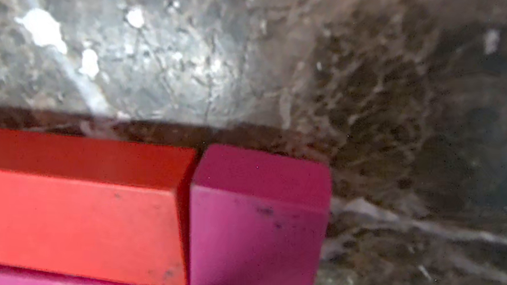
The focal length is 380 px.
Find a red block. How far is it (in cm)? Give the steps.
Location: (61, 203)
Opposite edges: (46, 272), (61, 135)
Span in pixels = sqrt((61 - 46)^2 + (272 - 135)^2) = 138 px
True span ≈ 3.2 cm
Distance = focal length * true span / span in pixels = 380 * 3.2 / 138 = 8.8 cm
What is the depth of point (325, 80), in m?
0.078
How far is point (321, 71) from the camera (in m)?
0.078
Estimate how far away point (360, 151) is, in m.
0.085
